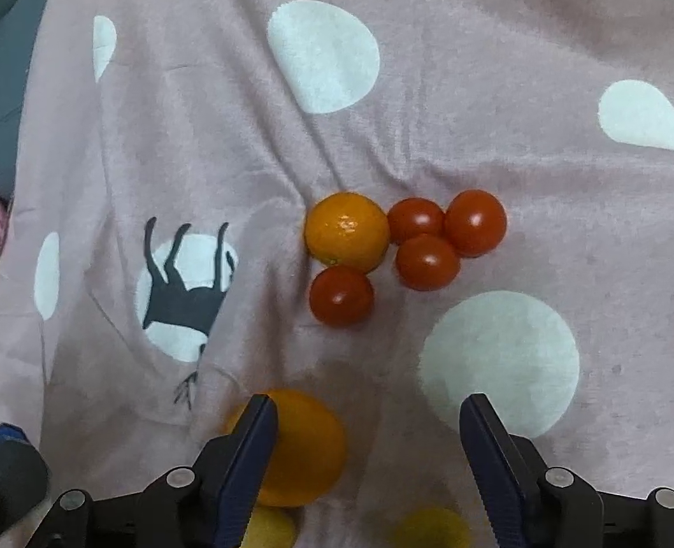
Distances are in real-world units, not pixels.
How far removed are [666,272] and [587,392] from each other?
0.07 m

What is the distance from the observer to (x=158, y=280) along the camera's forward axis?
0.670 feet

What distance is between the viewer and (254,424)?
0.330 ft

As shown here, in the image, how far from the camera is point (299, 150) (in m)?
0.20

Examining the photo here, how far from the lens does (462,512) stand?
11.7 centimetres

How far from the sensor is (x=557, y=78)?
0.18 m

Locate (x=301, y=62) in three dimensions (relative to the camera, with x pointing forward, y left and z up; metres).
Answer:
(0.185, 0.021, 0.112)

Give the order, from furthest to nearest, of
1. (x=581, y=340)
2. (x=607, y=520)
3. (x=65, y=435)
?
(x=65, y=435) → (x=581, y=340) → (x=607, y=520)

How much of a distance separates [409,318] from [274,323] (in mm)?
61

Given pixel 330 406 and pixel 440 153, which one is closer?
pixel 330 406

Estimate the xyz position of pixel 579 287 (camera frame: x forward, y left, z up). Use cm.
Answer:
(15.3, -10.9, -0.5)

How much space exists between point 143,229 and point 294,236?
3.60 inches

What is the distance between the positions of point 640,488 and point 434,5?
25.8cm

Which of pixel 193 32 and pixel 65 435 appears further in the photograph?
pixel 193 32

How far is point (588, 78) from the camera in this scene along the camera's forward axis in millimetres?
179

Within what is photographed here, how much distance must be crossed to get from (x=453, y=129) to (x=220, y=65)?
140 mm

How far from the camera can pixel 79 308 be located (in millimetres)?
203

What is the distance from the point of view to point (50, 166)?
0.870 ft

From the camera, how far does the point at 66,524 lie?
5.4 cm

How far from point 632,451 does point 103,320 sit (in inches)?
10.89

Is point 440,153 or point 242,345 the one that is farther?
point 440,153

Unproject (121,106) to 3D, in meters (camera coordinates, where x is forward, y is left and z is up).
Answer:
(0.202, 0.135, 0.105)

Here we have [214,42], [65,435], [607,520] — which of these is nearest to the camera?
[607,520]
